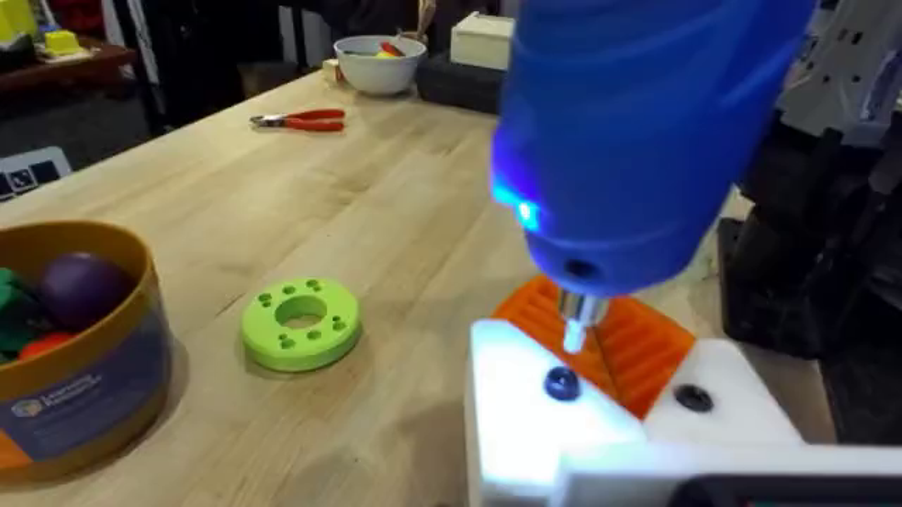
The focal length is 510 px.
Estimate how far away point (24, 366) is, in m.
0.24
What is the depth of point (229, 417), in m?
0.33
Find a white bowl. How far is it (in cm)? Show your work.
Location: (379, 64)
Edge pixels: (338, 65), (417, 65)
Size in the image = 417 − 338 = 79 px
Physical size ≈ 12.8 cm
Depth = focal length × physical size / size in the image = 510 × 12.8 / 79 = 82.6 cm
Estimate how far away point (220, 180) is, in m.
0.59
